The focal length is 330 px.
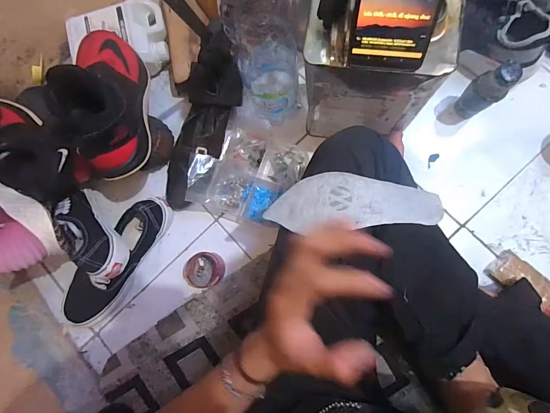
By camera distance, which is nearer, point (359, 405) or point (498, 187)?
point (359, 405)

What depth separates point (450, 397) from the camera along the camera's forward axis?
1.359 ft

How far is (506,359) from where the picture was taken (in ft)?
1.370

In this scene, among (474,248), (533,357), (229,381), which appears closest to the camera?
(229,381)

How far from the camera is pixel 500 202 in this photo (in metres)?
0.545

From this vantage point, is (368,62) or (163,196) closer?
(368,62)

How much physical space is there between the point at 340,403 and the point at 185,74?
1.837ft

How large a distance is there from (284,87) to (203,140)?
0.166 m

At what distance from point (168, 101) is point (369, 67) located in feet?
1.420

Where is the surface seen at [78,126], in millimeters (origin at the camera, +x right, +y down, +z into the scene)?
(-247, -100, 408)

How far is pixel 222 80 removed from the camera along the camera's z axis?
0.550 m

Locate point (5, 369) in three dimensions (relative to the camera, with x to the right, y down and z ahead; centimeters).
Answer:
(-38.0, 22.9, 45.9)

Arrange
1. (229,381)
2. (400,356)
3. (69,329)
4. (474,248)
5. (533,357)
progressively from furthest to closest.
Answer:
(69,329) > (474,248) > (400,356) > (533,357) > (229,381)

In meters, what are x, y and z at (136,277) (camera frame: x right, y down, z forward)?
(-0.250, 0.128, 0.586)

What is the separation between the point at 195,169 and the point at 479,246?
484 mm

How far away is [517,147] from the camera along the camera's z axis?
55.5 centimetres

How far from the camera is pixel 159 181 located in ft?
2.014

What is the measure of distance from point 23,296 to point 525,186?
2.933 ft

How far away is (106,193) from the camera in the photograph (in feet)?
2.050

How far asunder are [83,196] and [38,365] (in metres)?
0.276

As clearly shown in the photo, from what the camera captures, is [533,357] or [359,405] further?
[533,357]

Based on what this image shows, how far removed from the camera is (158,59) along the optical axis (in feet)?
2.000

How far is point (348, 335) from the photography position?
15.59 inches
